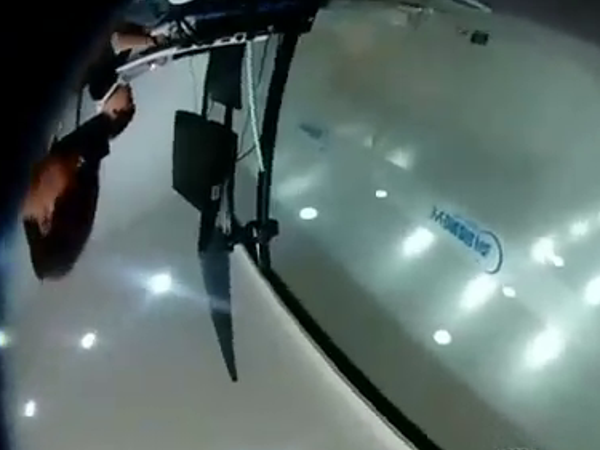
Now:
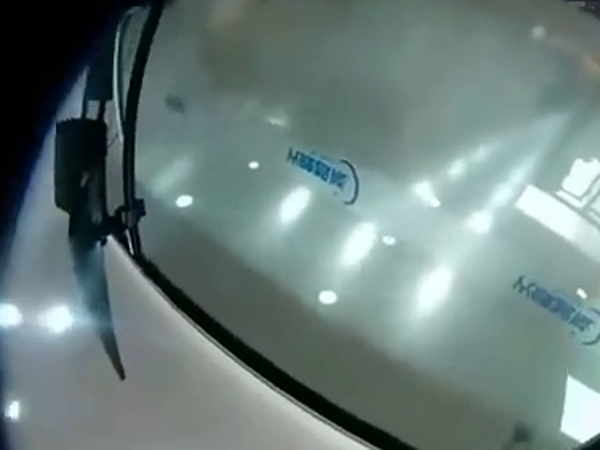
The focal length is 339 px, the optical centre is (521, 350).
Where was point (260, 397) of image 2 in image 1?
[359, 419]
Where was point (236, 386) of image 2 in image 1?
[337, 402]
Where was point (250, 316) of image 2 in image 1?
[367, 344]
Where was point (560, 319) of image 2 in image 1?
out of view
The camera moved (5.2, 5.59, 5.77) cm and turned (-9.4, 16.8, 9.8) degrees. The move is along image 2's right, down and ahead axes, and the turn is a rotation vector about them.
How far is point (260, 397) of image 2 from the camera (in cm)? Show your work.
Match in image 1: (359, 419)
Lens distortion: too large to triangulate
Estimated depth ≈ 116.4 cm
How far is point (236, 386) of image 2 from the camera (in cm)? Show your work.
Match in image 1: (337, 402)
Lens distortion: too large to triangulate
Estimated depth ≈ 111.2 cm
